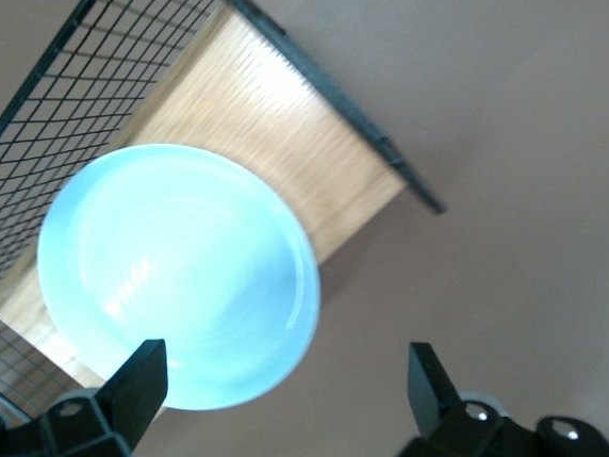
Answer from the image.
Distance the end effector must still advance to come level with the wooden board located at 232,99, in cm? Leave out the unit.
10.1

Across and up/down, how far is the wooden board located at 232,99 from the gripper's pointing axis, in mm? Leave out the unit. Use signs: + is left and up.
[41, 112]

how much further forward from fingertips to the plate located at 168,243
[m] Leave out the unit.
0.114

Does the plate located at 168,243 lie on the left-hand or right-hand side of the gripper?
left

